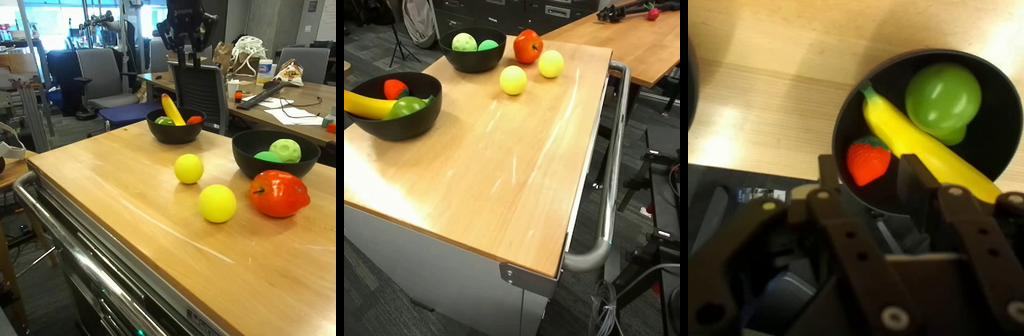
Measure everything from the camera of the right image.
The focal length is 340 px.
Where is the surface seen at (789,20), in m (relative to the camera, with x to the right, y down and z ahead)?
(-0.061, -0.136, 0.312)

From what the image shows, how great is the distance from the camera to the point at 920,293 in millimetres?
83

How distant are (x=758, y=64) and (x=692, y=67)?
7.0 centimetres

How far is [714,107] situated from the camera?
1.135ft

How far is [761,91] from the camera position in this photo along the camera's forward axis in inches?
13.46

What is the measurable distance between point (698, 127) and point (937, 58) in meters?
0.253

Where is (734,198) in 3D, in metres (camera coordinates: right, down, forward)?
(-0.465, 0.117, 1.271)

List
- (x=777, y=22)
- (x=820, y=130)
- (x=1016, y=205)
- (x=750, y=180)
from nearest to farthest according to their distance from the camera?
1. (x=1016, y=205)
2. (x=777, y=22)
3. (x=820, y=130)
4. (x=750, y=180)

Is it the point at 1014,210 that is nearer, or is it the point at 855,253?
the point at 855,253

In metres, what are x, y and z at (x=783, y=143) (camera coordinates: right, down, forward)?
(-0.081, -0.027, 0.371)

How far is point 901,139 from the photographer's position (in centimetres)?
32.6

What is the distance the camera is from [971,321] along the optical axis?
0.249ft

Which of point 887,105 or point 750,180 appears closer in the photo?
point 887,105

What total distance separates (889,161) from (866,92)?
0.082 meters

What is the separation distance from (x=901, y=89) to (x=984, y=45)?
0.086 m

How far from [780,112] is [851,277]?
0.300m

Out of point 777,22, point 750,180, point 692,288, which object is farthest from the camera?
point 750,180

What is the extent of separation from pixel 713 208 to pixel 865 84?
110.5 centimetres

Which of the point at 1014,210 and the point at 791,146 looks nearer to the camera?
the point at 1014,210

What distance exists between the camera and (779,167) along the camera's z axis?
15.13 inches

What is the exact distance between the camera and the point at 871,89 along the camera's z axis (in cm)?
32.8

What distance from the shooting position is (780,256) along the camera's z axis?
0.378 ft

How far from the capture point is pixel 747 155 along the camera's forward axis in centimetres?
37.4
